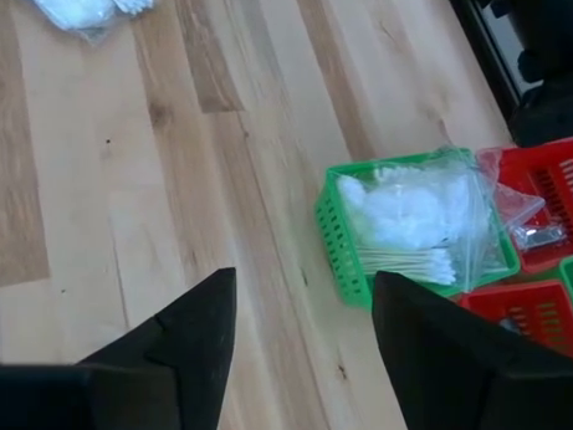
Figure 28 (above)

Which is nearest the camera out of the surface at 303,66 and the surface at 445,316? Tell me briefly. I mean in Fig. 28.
The surface at 445,316, it seems.
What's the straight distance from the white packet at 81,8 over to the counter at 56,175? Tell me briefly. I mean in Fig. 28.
About 14.5 cm.
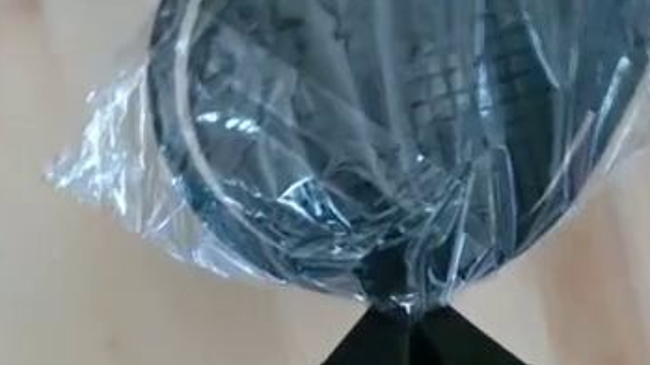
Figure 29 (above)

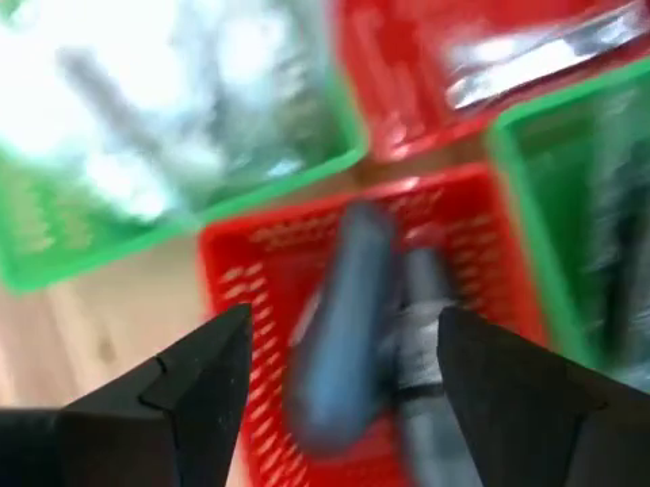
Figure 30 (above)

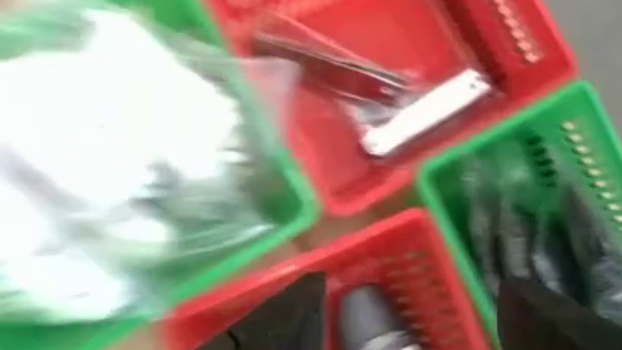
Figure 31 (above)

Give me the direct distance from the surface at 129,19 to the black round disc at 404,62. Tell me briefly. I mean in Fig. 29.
Estimated: 12.4 cm.
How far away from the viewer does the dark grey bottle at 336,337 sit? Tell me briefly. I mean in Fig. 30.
Roughly 15.0 cm.
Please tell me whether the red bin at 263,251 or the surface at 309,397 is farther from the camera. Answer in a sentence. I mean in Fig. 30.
The red bin at 263,251 is deeper.
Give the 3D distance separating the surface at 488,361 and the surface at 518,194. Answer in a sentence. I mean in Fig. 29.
I get 3.1 cm.
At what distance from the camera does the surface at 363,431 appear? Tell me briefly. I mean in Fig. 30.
16.9 cm.
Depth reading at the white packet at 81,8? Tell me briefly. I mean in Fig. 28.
Close to 31.9 cm.
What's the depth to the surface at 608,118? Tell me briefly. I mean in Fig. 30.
Depth: 17.1 cm.
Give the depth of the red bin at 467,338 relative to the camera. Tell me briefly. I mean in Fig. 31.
Roughly 19.6 cm from the viewpoint.
